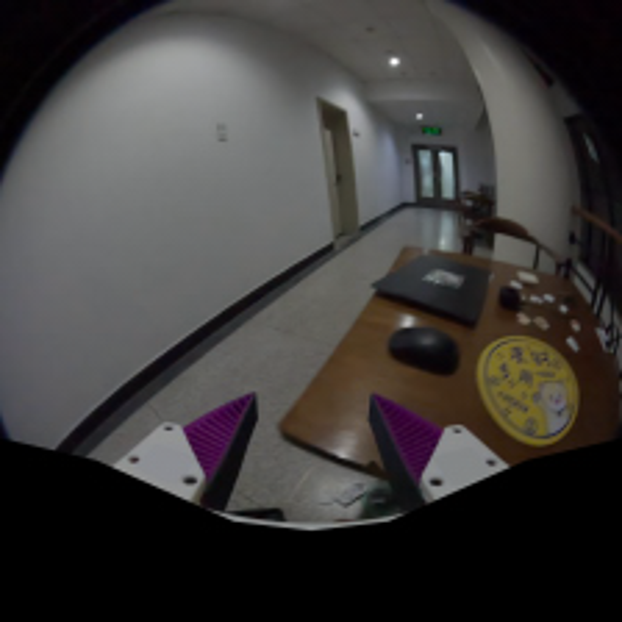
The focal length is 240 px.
The dark mouse at column 423, row 348 is at a depth of 29.8 cm.
The camera is separated from the dark laptop-like slab at column 442, row 287 by 46.4 cm.
The distance separating the dark mouse at column 423, row 348 and the grey floor at column 265, row 320 is roughly 170.8 cm.
As the crow flies, the spot at column 306, row 351 to the brown wooden table at column 348, row 406 is 128.3 cm.
The estimated distance from the dark laptop-like slab at column 442, row 287 to the spot at column 498, row 206 is 165.6 cm.
Of the brown wooden table at column 348, row 406 and the spot at column 498, row 206, nearest the camera position is the brown wooden table at column 348, row 406.
